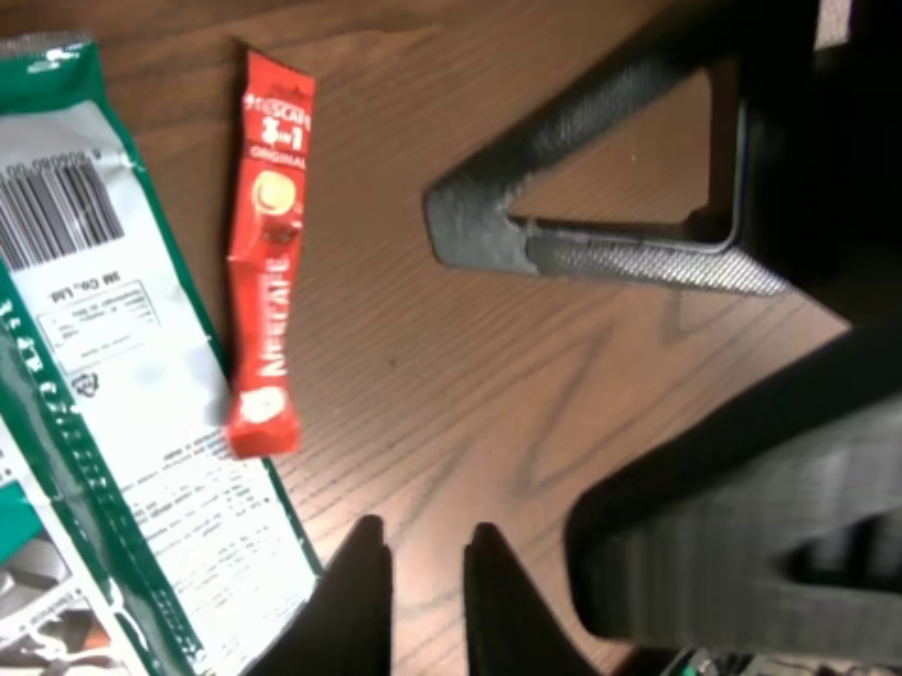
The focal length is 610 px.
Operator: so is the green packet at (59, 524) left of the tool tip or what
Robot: yes
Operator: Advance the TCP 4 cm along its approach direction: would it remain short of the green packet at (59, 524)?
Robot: yes
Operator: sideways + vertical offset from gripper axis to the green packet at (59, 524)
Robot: left by 12.7 cm / down by 7.4 cm
